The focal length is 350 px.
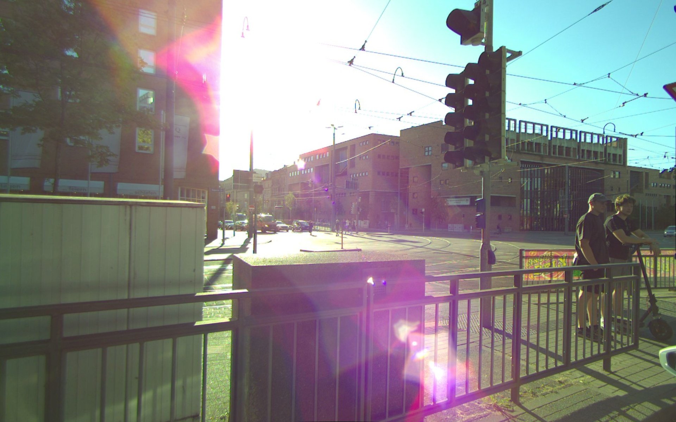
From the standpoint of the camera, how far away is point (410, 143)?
245 ft

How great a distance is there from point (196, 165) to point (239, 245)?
33.6 ft

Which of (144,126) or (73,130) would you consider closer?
(73,130)

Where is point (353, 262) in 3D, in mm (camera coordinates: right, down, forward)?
(457, 1657, 12075)

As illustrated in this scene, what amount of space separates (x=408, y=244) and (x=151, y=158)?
19.2 metres

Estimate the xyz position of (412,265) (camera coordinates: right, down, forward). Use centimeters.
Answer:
(238, 166, 1149)

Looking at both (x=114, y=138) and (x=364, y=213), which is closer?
(x=114, y=138)

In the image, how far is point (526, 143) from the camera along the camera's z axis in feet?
220

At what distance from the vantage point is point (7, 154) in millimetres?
17909

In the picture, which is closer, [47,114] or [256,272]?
[256,272]

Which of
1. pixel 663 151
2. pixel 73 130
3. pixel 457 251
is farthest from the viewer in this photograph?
pixel 457 251

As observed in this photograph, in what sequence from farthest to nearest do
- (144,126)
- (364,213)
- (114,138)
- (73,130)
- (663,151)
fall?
(364,213) > (114,138) > (144,126) > (73,130) > (663,151)

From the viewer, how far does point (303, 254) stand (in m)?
14.4

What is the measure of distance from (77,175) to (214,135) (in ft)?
30.6

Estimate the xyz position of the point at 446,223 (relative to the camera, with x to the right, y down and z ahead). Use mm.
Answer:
(20478, 1822, 66911)

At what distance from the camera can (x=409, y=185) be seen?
246 feet

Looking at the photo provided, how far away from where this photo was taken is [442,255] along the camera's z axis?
49.7 ft

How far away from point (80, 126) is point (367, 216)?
68459 mm

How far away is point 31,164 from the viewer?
17990mm

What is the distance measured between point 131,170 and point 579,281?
89.1 ft

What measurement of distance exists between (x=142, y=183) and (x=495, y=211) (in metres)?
56.4

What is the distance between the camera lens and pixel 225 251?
15.3 metres

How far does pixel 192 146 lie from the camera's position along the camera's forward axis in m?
26.5
